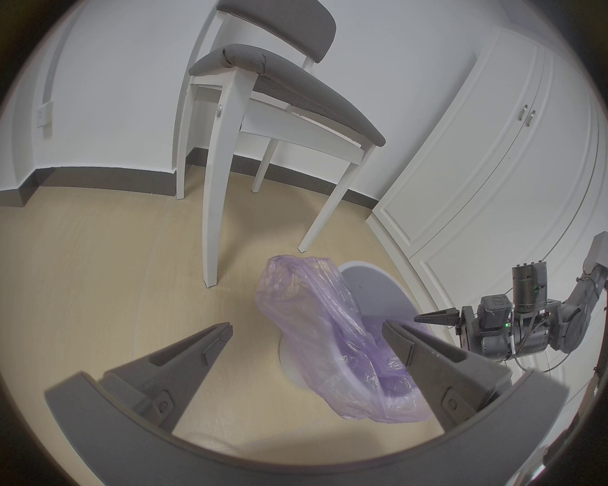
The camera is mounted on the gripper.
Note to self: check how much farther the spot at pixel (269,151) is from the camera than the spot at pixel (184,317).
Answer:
approximately 12.0 inches
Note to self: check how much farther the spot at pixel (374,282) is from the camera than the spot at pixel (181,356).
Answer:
approximately 10.1 inches
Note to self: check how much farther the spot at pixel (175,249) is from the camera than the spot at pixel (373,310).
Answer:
approximately 2.0 inches
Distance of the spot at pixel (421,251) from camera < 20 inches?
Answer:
no
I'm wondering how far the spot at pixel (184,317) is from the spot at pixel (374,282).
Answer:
approximately 16.1 inches
